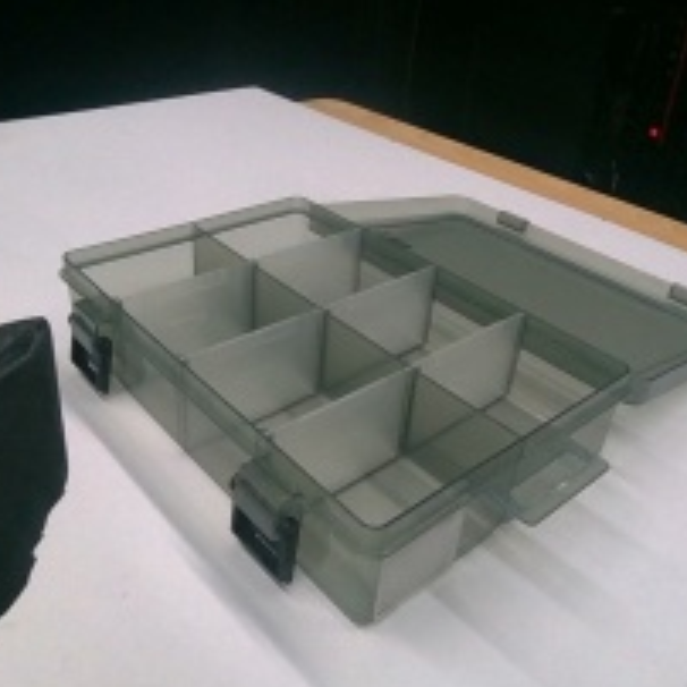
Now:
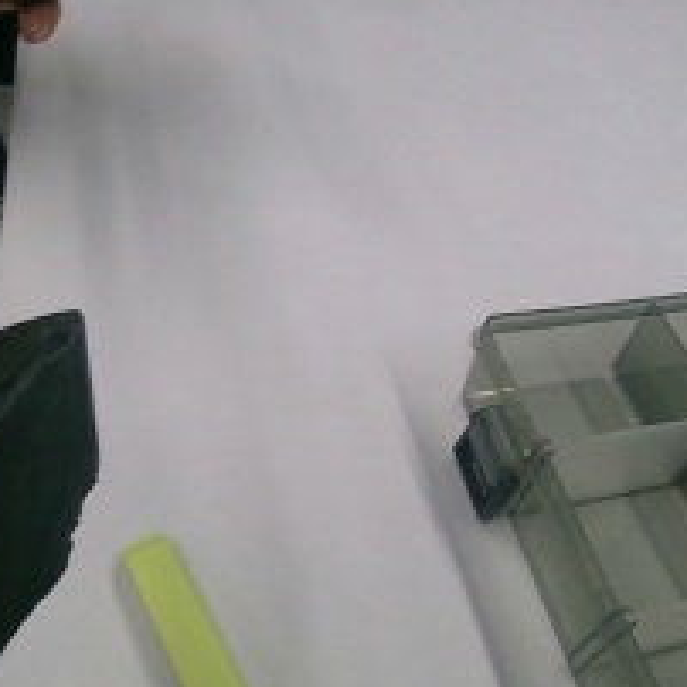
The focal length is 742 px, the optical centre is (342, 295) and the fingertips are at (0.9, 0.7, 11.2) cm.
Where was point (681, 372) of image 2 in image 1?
[245, 270]
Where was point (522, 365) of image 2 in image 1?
[113, 286]
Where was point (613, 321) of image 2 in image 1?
[173, 245]
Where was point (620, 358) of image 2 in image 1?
[195, 271]
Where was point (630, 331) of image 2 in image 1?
[191, 250]
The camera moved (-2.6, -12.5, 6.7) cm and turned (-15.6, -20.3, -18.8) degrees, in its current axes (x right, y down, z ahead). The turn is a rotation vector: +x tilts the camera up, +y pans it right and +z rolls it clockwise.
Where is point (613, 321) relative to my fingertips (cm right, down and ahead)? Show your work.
In image 1: (173, 245)
Lens distortion: small
Corrected for the turn = (173, 245) rotated by (15.6, 20.3, 18.8) degrees = (495, 25)
Disparity in y = 25 - 321 = -296 px
Pixels from centre = 25 - 295 = -270 px
Depth = (focal length * move down - pixels from centre * move ahead) / disparity = (742 * (-12.5) - (-270) * 6.7) / (-296) = (-9275 - (-1809)) / (-296) = -7466 / (-296) = 25.2 cm
Right of the camera = (x - centre x) * depth / focal length = (613 - 342) * 25.2 / 742 = 9.2 cm
Down from the camera = (y - centre y) * depth / focal length = (321 - 295) * 25.2 / 742 = 0.9 cm
Offset = (right, down, depth) - fingertips = (9.2, 0.9, 25.2) - (0.9, 0.7, 11.2) = (8.3, 0.2, 14.0) cm
Would closing now pinch that exact spot? no
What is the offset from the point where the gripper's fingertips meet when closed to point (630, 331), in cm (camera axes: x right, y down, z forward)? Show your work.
In image 1: (191, 250)
Lens distortion: small
Corrected for the turn = (191, 250) rotated by (15.6, 20.3, 18.8) degrees = (512, 35)
Disparity in y = 35 - 331 = -296 px
Pixels from centre = 35 - 295 = -260 px
Depth = (focal length * move down - pixels from centre * move ahead) / disparity = (742 * (-12.5) - (-260) * 6.7) / (-296) = (-9275 - (-1742)) / (-296) = -7533 / (-296) = 25.4 cm
Right of the camera = (x - centre x) * depth / focal length = (630 - 342) * 25.4 / 742 = 9.9 cm
Down from the camera = (y - centre y) * depth / focal length = (331 - 295) * 25.4 / 742 = 1.2 cm
Offset = (right, down, depth) - fingertips = (9.9, 1.2, 25.4) - (0.9, 0.7, 11.2) = (9.0, 0.5, 14.2) cm
Would closing now pinch that exact spot? no
